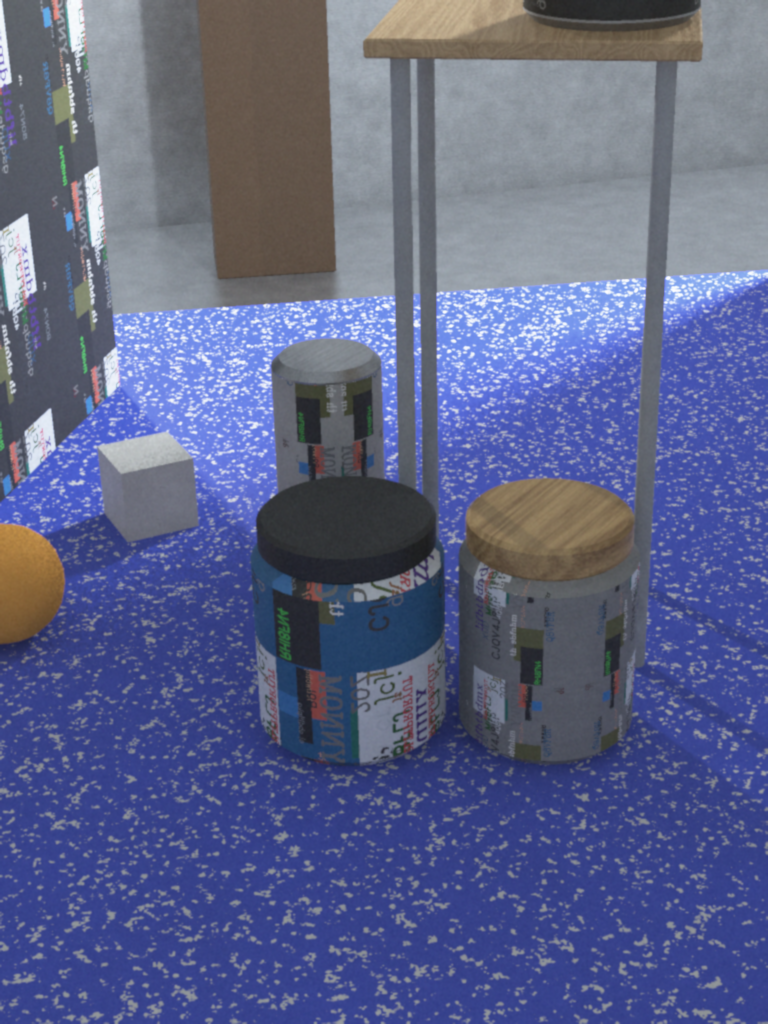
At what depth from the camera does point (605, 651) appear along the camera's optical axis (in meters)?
0.697

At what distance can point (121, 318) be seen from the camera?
124.2cm

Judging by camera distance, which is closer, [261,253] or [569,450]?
[569,450]

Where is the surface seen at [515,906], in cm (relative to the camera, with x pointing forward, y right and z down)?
(63.9, 5.0, 15.1)

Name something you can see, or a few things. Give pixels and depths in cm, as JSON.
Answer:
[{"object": "jar", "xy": [349, 619], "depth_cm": 68.4}]

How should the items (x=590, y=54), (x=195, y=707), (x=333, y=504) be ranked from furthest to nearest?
1. (x=195, y=707)
2. (x=333, y=504)
3. (x=590, y=54)

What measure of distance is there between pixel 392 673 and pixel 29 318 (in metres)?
0.394

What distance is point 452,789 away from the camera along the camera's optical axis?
2.319 feet

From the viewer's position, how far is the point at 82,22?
101.4cm

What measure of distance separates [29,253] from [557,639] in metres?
0.446

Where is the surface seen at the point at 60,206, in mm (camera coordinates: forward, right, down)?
(1007, -195, -184)

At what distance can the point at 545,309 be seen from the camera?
1.239 m

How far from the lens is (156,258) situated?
3.773 meters

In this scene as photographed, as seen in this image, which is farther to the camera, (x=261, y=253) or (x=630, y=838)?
(x=261, y=253)

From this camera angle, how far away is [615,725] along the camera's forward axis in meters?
0.719

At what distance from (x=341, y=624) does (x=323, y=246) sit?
3.009m

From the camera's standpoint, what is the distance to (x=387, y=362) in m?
1.150

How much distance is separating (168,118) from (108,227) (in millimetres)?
293
